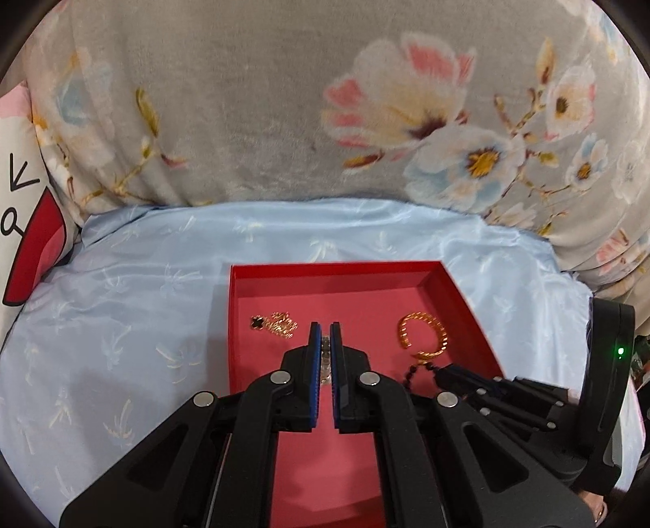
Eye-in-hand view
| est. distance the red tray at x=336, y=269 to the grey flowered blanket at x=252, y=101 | 21.3 centimeters |
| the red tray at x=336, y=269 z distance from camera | 25.6 centimeters |
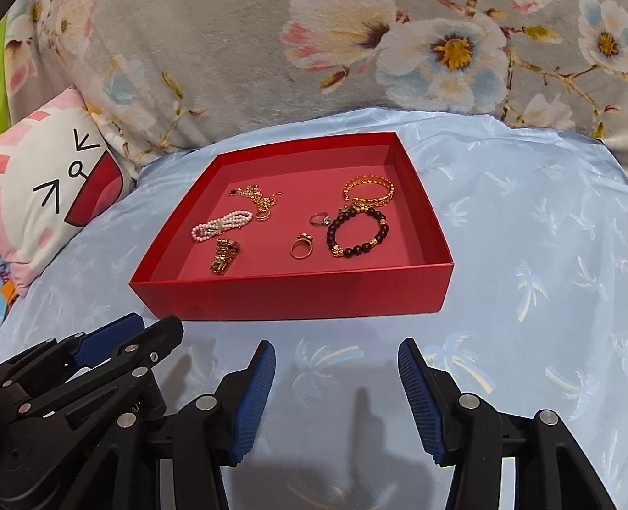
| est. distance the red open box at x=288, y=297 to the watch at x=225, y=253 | 10.0 centimeters |
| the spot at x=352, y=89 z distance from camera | 41.3 centimeters |
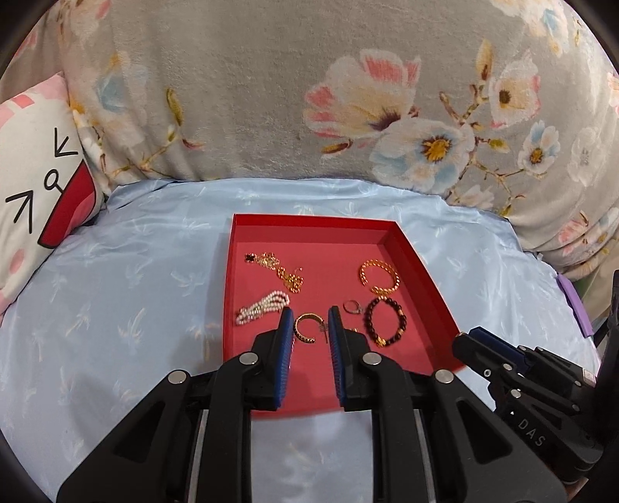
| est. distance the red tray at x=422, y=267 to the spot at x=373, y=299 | 7.8 centimeters |
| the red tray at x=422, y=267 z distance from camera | 28.9 centimeters |
